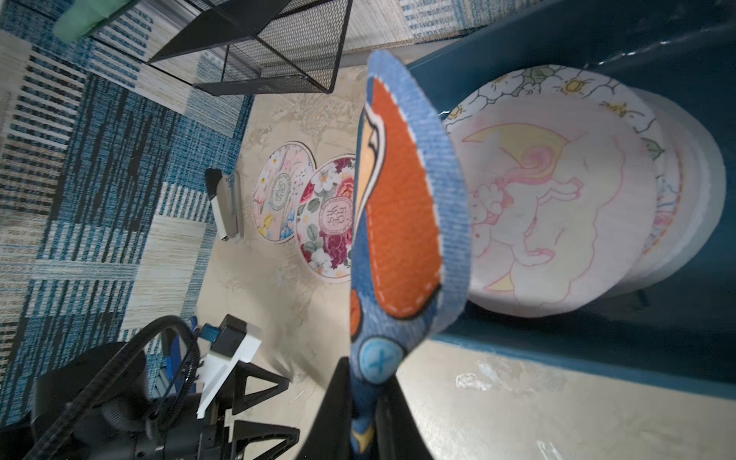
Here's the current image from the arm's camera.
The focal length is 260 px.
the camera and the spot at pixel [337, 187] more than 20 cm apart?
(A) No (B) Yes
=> B
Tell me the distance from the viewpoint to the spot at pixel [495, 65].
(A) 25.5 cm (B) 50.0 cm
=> A
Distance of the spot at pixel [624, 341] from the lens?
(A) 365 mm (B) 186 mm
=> B
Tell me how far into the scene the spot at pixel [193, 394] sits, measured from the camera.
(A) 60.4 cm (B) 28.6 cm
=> B
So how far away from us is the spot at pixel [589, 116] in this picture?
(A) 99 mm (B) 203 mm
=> B
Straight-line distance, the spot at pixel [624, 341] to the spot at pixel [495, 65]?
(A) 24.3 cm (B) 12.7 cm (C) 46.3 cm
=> A
